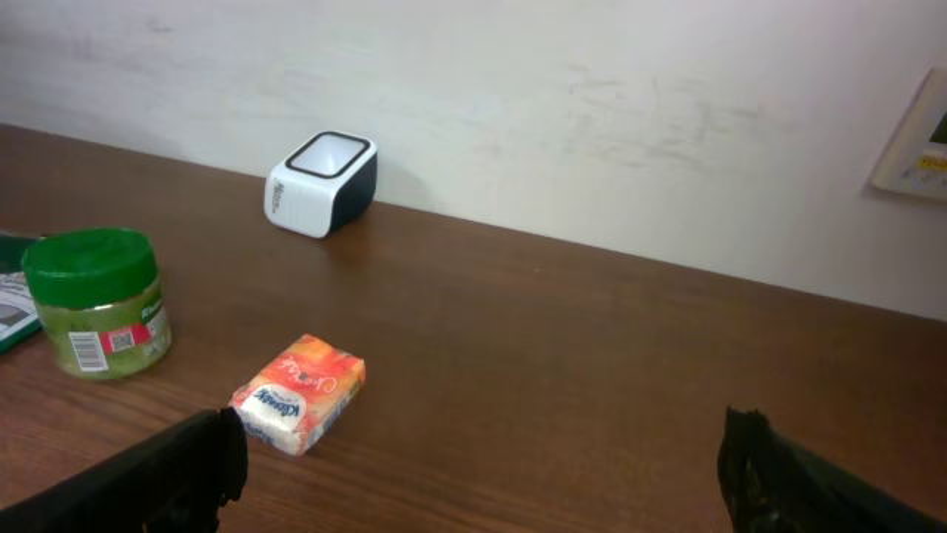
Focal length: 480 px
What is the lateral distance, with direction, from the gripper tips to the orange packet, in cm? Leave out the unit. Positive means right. -11
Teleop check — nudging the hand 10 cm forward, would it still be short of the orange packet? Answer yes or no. yes
